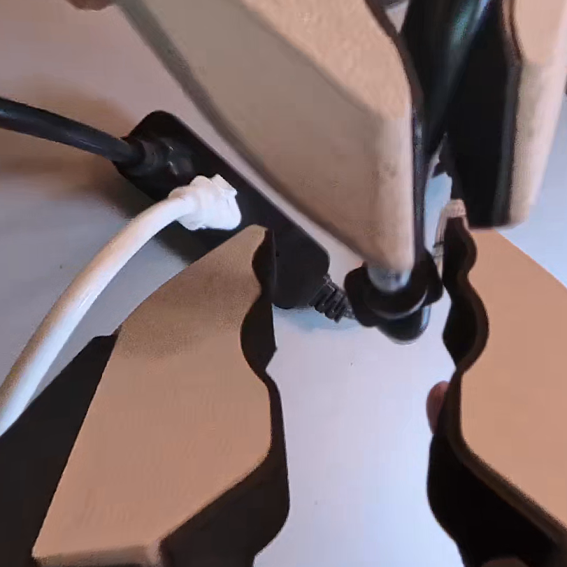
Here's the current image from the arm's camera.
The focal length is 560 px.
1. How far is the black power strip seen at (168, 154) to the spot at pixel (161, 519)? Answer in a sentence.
The vector from the black power strip seen at (168, 154) to the spot at pixel (161, 519) has a length of 21.6 cm.
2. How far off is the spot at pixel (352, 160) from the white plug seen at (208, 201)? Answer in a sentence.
From the white plug seen at (208, 201) to the spot at pixel (352, 160) it is 19.8 cm.
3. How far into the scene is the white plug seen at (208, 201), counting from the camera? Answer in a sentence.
Along the camera's viewing axis, the white plug seen at (208, 201) is 25.0 cm out.
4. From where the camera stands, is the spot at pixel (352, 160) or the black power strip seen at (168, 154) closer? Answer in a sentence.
Out of the spot at pixel (352, 160) and the black power strip seen at (168, 154), closest to the camera is the spot at pixel (352, 160).
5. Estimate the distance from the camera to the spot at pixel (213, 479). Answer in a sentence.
The camera sees the spot at pixel (213, 479) at a depth of 7.2 cm.
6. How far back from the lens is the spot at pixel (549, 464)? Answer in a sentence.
The depth of the spot at pixel (549, 464) is 6.7 cm.
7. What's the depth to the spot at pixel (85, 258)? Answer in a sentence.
The depth of the spot at pixel (85, 258) is 29.4 cm.
